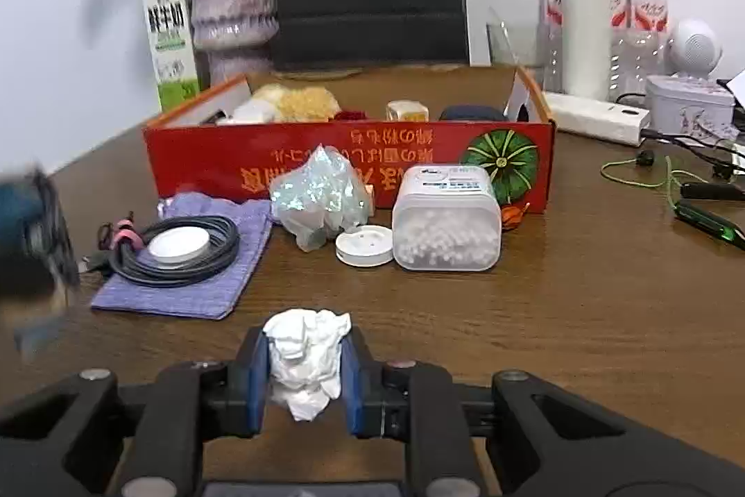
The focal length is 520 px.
If someone named the wrong side of the wrapper for the plush toy from the camera's view, which side would the error say: left or right?
1: left 2: right
1

Looking from the camera, where would a wedge on the white flask stop it from drifting sideways into the plush toy, right or left?
1: left 2: right
1

Which way, right or left in the image, would the white flask be shoved if the round white lid were pushed straight into it?
1: left 2: right
2

If you nudge a selection box from the white paper wad to the wrapper on this image using arrow keys, do you press right or left?
1: left 2: right
1

If the camera pans right, does the milk carton at column 169, row 40 leave the frame later or earlier than whatever is at the centre right now?
1: later 2: earlier
2

